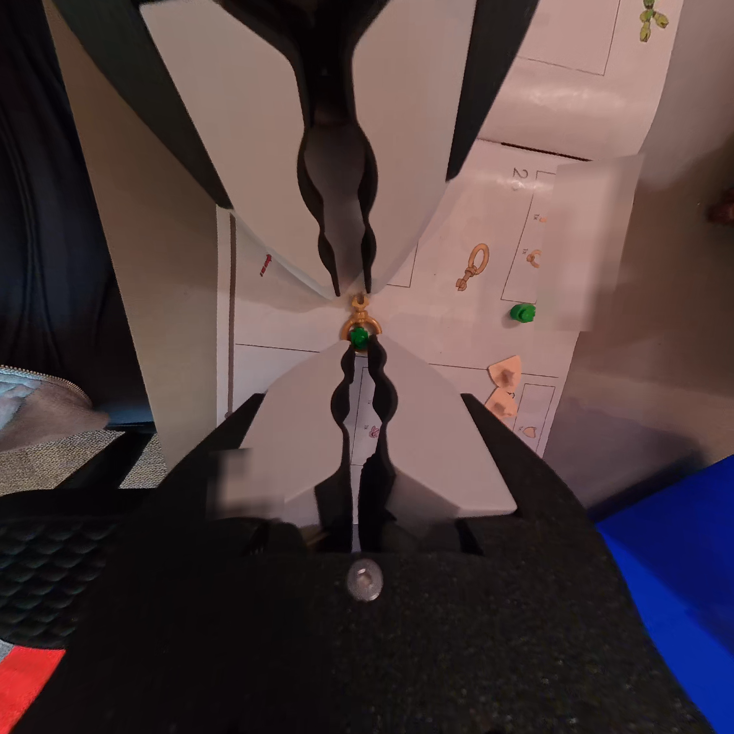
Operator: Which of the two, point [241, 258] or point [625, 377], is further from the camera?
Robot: point [625, 377]
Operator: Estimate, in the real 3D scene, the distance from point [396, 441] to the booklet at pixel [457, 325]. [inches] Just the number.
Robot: 3.5
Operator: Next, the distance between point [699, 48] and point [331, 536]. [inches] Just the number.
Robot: 11.0
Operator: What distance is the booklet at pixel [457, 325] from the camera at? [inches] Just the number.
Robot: 5.9
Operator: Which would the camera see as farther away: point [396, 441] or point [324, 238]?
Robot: point [324, 238]
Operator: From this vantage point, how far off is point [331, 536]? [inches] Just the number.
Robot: 6.6
